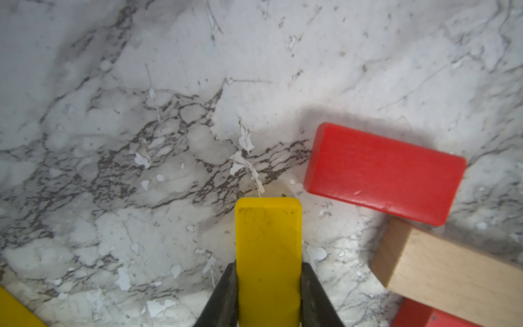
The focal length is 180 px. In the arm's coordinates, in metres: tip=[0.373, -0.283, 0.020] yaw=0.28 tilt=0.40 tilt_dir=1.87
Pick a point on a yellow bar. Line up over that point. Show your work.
Yellow bar: at (268, 240)
Where the gripper would land: (264, 270)
Offset right in the picture: about 0.002 m
Offset up in the picture: about 0.021 m
Picture right, in the arm's axes = (cos(yaw), sin(yaw)) = (cos(0.28), sin(0.28)) = (0.961, 0.276)
Picture up, in the arm's axes = (-sin(yaw), cos(yaw)) = (-0.276, 0.961)
Move = offset right * picture right + offset up * picture up = 0.002 * (0.961, 0.276) + 0.021 * (-0.276, 0.961) = (-0.004, 0.021) m
Goal = tip + move = (0.373, -0.283) + (-0.004, 0.021) = (0.369, -0.262) m
Length of the move = sqrt((-0.004)^2 + 0.021^2) = 0.021 m
Lined up to begin with (within 0.02 m)? 0.021 >= 0.02, so no
